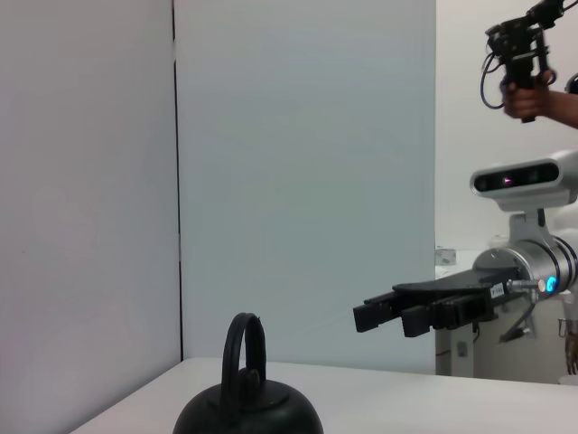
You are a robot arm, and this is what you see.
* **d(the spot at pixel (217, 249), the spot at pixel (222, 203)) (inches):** 3
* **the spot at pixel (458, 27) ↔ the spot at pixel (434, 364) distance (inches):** 72
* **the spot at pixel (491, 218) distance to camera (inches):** 89
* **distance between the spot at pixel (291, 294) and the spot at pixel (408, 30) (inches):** 17
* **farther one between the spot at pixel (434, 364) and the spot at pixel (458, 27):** spot at pixel (458, 27)
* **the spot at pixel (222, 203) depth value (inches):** 35
